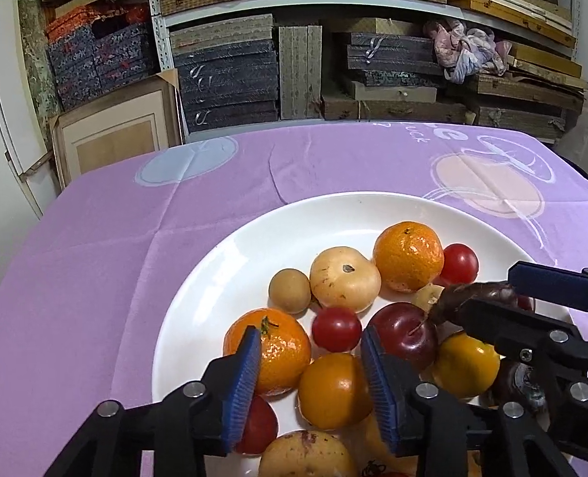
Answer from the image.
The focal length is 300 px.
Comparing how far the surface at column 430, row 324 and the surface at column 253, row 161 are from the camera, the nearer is the surface at column 430, row 324.
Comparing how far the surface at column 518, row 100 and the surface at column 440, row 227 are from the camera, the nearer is the surface at column 440, row 227.
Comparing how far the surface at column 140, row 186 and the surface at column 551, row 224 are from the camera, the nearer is the surface at column 551, row 224.
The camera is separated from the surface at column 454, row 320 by 123 mm.
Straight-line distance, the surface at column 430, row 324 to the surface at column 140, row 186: 396 mm.
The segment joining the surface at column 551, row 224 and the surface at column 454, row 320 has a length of 263 mm.
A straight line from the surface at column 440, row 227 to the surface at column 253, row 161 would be 262 mm long.
